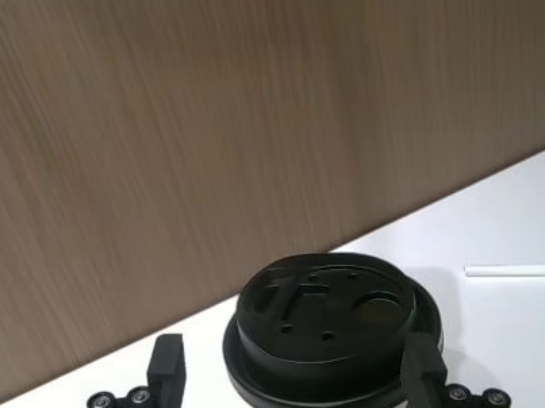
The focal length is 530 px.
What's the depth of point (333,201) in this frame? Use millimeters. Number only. 439
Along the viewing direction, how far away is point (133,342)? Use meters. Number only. 0.400
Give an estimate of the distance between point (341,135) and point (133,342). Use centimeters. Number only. 22.7
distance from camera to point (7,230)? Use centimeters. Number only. 33.4
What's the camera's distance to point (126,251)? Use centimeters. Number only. 37.4
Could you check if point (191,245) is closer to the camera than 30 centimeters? no
